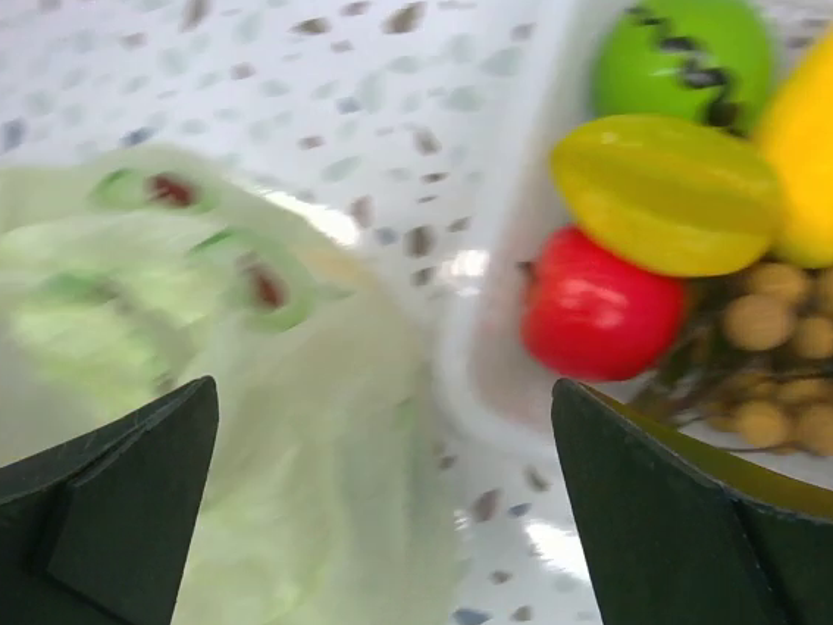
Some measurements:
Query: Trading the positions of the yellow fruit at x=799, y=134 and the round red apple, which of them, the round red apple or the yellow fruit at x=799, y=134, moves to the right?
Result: the round red apple
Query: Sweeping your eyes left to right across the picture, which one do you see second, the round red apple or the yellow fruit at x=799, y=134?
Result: the yellow fruit
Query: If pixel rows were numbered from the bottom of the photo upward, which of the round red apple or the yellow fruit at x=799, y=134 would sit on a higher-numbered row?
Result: the yellow fruit
